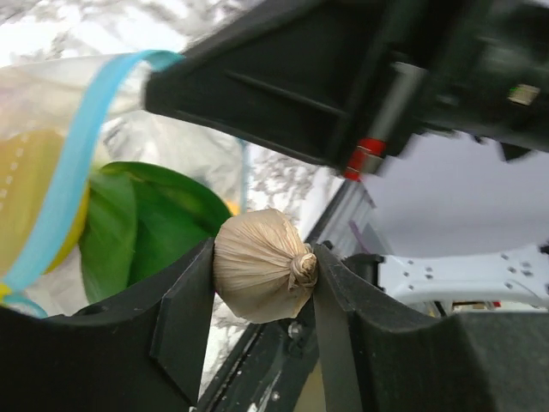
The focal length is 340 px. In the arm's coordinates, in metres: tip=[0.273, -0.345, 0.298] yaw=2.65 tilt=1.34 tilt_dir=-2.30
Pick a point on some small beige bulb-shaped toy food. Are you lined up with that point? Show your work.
Small beige bulb-shaped toy food: pixel (266, 275)
Going straight down, the gripper lands at: (262, 252)
Gap right in the picture ~ -0.012 m
Gap up in the picture ~ -0.013 m
Picture right, in the arm's axes = (cos(yaw), sin(yaw)) = (cos(2.65), sin(2.65)) = (-0.882, 0.472)
Picture up, in the arm's axes = (-sin(yaw), cos(yaw)) = (-0.472, -0.882)
Move = gap right * picture right + gap up * picture up = -0.012 * (-0.882, 0.472) + (-0.013) * (-0.472, -0.882) = (0.017, 0.006) m
Target = tip + move = (0.273, -0.345) + (0.017, 0.006) = (0.290, -0.339) m
Length of the move = sqrt(0.017**2 + 0.006**2) = 0.018 m
Lined up (within 0.02 m)? 0.018 < 0.02, so yes
